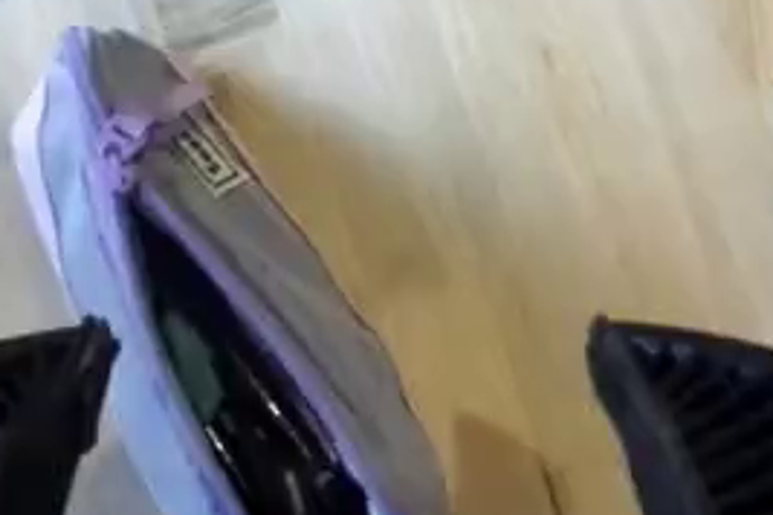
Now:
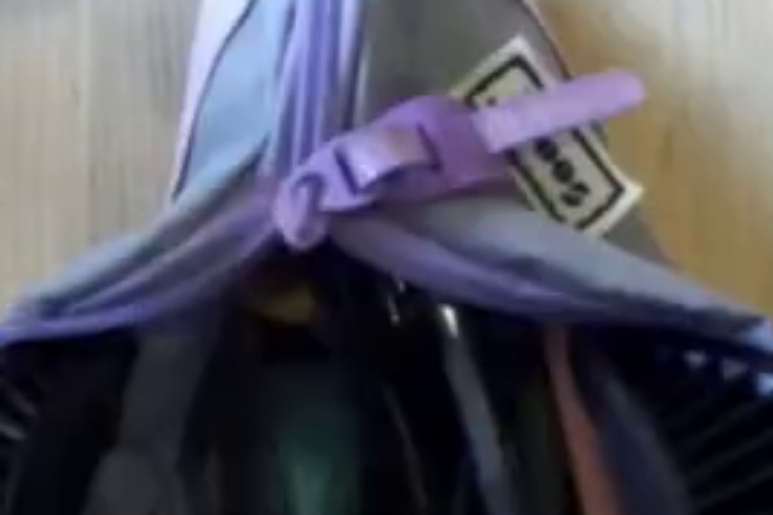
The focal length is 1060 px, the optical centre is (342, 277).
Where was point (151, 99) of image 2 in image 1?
out of view
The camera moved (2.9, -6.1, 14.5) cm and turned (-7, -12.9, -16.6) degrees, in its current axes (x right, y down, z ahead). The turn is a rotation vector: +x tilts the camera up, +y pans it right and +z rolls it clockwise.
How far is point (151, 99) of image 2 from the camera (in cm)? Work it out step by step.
Same point in image 1: out of view, so can't triangulate
Depth by eye: about 26.1 cm
